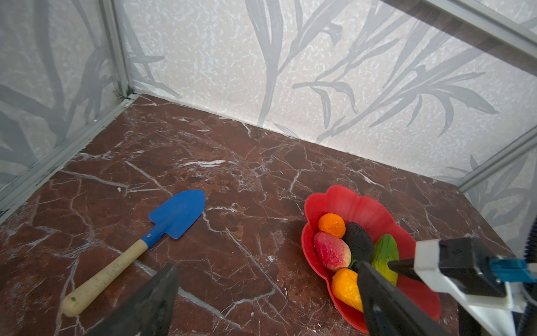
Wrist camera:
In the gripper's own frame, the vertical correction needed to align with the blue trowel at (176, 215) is 121 mm down.
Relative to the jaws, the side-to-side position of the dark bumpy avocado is 167 mm right.
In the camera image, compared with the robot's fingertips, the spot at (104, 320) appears lower.
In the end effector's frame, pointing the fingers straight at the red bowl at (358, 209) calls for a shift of 208 mm right and 180 mm down.
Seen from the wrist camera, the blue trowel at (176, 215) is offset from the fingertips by 150 mm left.
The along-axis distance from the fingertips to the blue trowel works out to 189 mm.
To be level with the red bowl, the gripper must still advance 274 mm.
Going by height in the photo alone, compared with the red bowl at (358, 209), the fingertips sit lower.
